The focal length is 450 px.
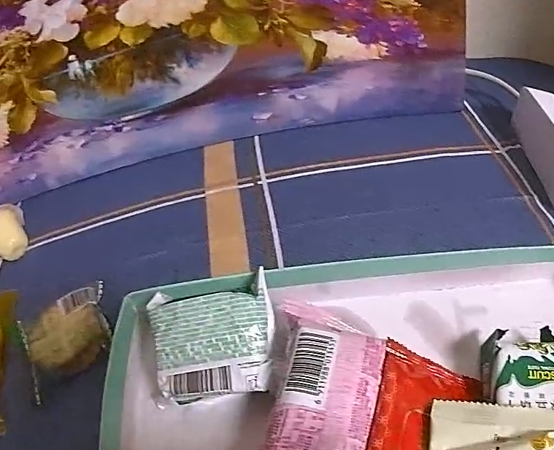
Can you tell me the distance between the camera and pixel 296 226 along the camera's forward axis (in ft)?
1.02

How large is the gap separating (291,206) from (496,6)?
14.18 inches

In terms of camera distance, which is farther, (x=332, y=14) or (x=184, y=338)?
(x=332, y=14)

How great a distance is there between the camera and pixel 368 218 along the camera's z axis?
31.0cm

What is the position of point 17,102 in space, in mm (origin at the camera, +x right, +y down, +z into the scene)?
(-223, -122, 340)

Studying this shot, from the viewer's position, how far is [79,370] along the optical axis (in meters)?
0.25

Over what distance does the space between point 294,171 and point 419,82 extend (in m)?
0.14

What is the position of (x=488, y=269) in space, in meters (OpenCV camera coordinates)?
(0.128, 0.022, 0.251)

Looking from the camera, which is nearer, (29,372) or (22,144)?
(29,372)

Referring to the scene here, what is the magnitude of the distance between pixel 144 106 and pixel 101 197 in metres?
0.09

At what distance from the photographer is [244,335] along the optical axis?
0.708 ft

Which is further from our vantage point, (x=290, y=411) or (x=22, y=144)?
(x=22, y=144)

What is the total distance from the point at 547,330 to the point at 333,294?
12.6 cm

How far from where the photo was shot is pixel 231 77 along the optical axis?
362mm

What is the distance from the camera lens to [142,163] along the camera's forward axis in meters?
0.39

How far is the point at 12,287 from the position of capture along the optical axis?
31.7 centimetres

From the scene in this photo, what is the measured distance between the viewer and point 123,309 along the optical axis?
0.24m

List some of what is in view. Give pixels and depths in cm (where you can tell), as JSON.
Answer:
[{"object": "green-edged clear packet", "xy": [63, 332]}, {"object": "small jelly cup", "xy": [3, 233], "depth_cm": 32.7}]
